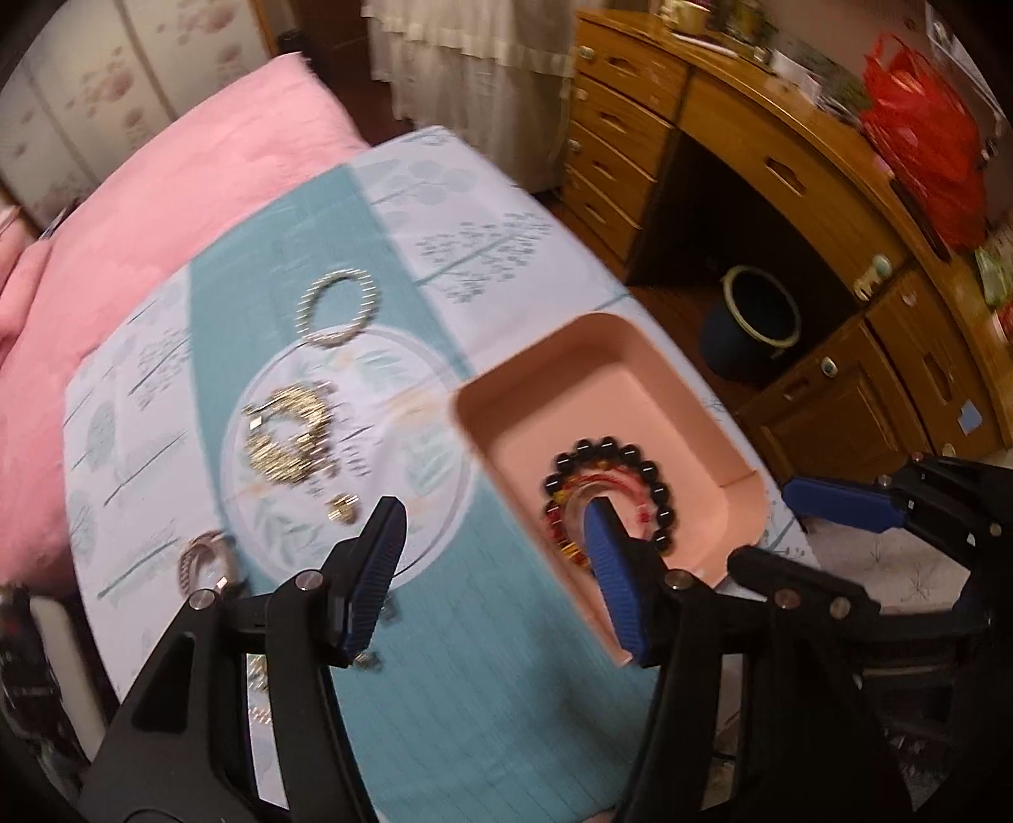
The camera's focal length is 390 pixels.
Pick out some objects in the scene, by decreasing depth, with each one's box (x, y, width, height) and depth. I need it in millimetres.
- dark blue trash can: [700, 266, 101, 116]; 872 mm
- pearl bracelet: [295, 269, 84, 79]; 306 mm
- pink plastic tray: [455, 313, 313, 344]; 272 mm
- gold bracelet: [244, 384, 93, 101]; 259 mm
- gold earring: [327, 494, 32, 30]; 242 mm
- black bead bracelet: [543, 436, 134, 131]; 241 mm

